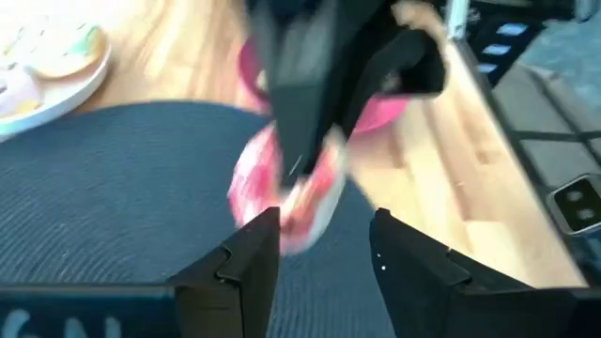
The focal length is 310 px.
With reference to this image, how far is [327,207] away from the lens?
11.6cm

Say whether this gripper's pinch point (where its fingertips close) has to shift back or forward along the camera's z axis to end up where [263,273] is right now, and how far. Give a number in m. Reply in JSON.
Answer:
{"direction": "back", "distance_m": 0.035}

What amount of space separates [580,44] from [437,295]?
2547 millimetres

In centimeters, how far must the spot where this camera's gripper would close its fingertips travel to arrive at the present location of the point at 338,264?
14.8

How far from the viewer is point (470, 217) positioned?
0.970ft

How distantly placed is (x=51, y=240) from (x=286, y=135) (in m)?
0.218

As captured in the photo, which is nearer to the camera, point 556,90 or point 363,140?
point 363,140

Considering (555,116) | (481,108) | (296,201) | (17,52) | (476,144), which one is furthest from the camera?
(555,116)

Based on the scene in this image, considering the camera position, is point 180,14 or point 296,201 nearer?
point 296,201

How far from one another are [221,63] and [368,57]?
0.286 metres

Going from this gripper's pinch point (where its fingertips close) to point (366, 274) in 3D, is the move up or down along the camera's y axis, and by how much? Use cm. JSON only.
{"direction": "down", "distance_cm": 6.4}

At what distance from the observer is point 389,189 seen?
300 mm

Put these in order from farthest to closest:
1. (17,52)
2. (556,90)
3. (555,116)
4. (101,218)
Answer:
(556,90) → (555,116) → (17,52) → (101,218)

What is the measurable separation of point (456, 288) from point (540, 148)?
1.894 metres

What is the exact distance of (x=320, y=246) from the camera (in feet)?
0.827

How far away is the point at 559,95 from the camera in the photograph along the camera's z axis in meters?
1.833

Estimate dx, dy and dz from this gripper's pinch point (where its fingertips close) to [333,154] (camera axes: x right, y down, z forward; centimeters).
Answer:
(0.2, -2.6, 0.7)

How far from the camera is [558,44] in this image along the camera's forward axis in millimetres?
1902

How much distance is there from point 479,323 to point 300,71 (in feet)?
0.304

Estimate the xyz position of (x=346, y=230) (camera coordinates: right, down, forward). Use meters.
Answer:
(0.038, 0.051, 0.264)

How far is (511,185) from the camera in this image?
32.9cm

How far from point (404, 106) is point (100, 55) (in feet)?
1.115

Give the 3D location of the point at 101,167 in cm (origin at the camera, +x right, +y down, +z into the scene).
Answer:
(-17.5, -0.4, 26.2)

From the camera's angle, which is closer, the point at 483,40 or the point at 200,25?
the point at 200,25

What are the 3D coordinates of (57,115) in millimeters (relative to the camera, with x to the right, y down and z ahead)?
(-229, -52, 281)

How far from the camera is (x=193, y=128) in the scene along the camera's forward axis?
0.303m

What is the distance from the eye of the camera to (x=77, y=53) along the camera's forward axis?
29.2cm
